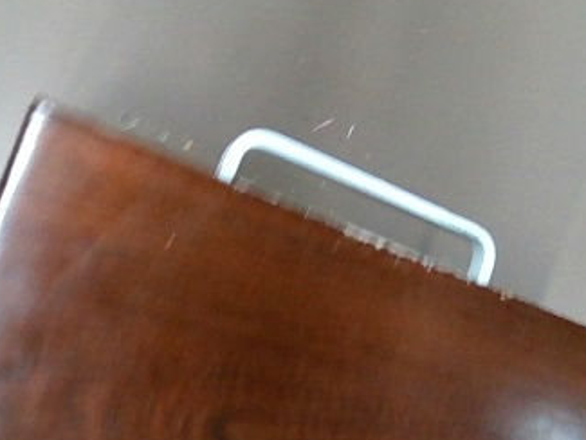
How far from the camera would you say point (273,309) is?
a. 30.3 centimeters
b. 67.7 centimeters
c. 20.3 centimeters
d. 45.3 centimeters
a.
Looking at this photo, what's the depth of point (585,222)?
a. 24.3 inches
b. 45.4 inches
a.
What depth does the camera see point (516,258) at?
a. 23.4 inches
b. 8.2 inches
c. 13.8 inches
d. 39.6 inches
a.
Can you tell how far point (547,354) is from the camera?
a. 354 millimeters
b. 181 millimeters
a.
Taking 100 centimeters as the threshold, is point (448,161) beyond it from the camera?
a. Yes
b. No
b.
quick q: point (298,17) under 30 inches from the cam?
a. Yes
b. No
a.
